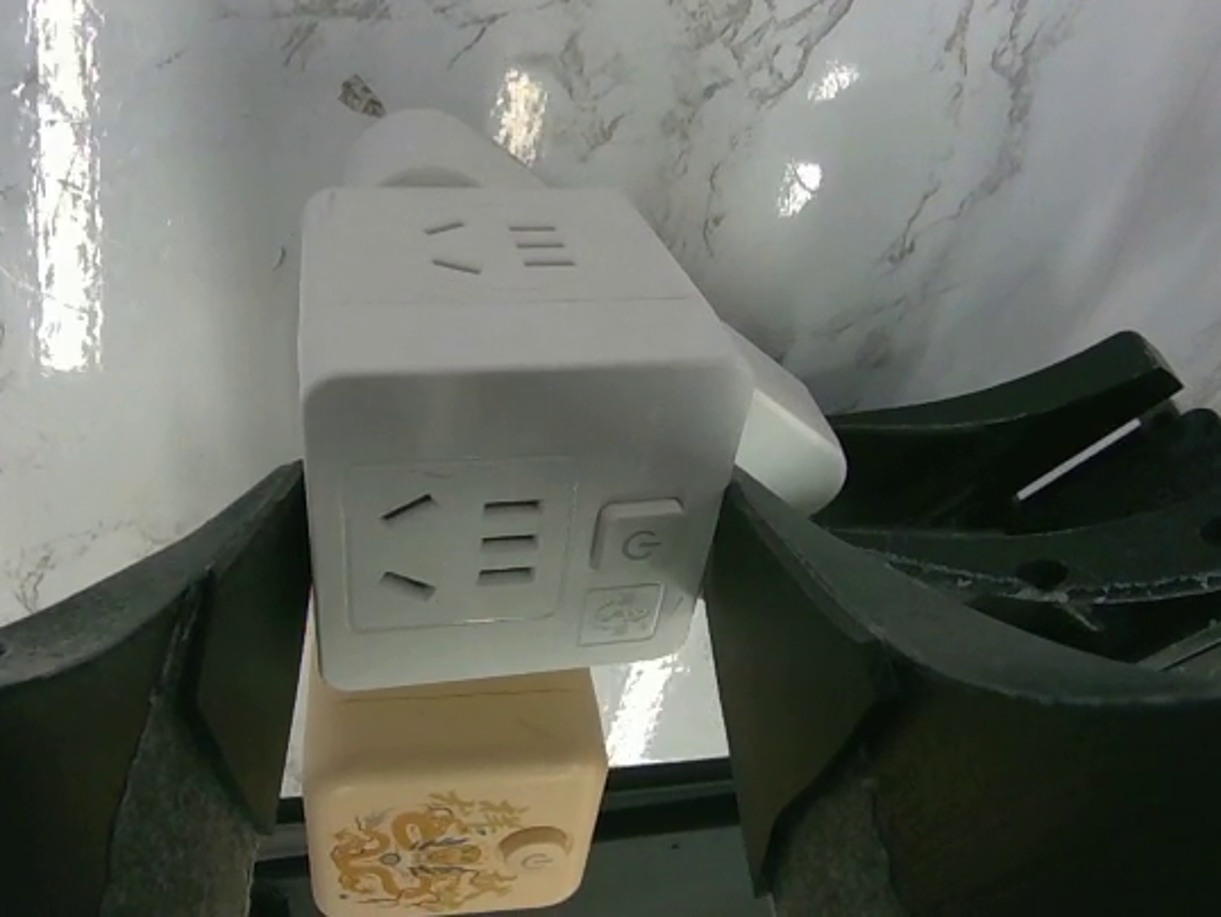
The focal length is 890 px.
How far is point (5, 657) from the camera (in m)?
0.074
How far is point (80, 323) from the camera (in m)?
0.199
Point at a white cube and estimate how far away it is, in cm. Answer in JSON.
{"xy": [525, 389], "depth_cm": 11.0}
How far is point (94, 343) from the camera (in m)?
0.201
